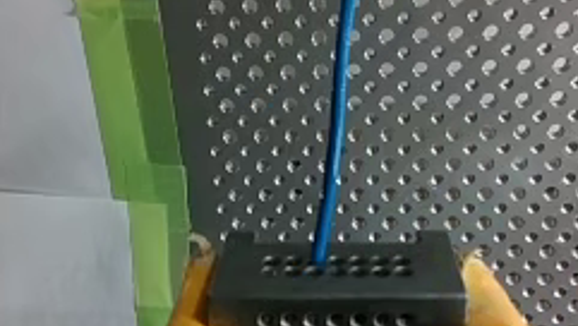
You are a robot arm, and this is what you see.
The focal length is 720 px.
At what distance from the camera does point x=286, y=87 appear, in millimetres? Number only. 443
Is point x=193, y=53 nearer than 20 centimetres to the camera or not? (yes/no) No
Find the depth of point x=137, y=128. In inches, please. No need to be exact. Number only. 18
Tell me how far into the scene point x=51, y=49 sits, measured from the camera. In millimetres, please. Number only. 458
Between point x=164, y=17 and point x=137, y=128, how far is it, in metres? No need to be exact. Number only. 0.07
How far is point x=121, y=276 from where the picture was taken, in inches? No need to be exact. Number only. 20
